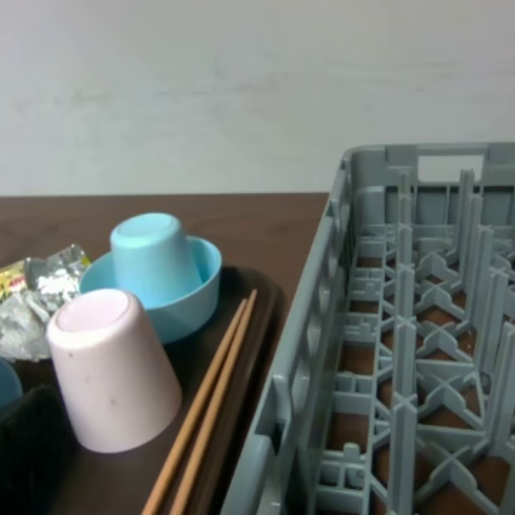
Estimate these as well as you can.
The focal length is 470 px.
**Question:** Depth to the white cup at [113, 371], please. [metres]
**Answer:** Roughly 0.264 metres.

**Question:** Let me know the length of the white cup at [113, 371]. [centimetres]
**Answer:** Roughly 9.8 centimetres.

